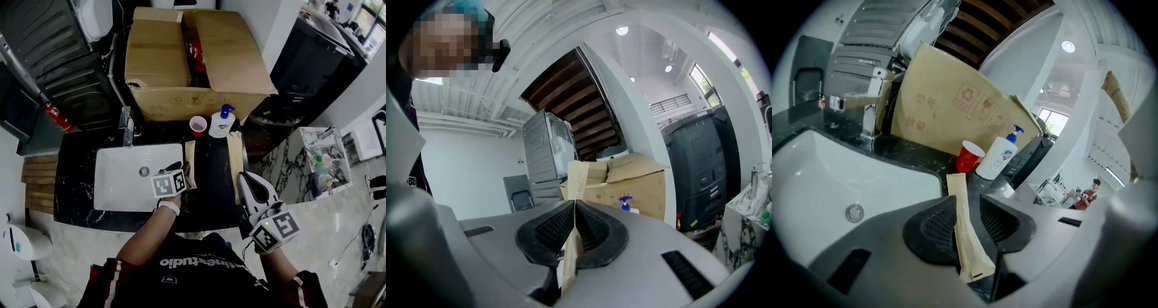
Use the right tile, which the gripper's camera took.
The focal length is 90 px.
Input: how far apart the surface at (x=998, y=157) and the surface at (x=967, y=146)
Output: about 10 centimeters
Input: Quick one: depth of the surface at (x=926, y=179)?
Output: about 19 centimeters
Input: How far off is the surface at (x=913, y=194) from whoever took this picture?
Output: about 15 centimeters
Input: Pick the farther one: the surface at (x=1006, y=178) or the surface at (x=967, y=146).
Output: the surface at (x=1006, y=178)
Input: Tell me the distance from the camera to the surface at (x=901, y=133).
Output: about 26 centimeters
Input: What's the distance from my viewpoint to the surface at (x=909, y=111)?
Output: about 23 centimeters
Input: How far is the surface at (x=926, y=179) from the surface at (x=913, y=194)?
Output: about 5 centimeters
Input: Depth to the surface at (x=998, y=157), please.
Output: about 27 centimeters
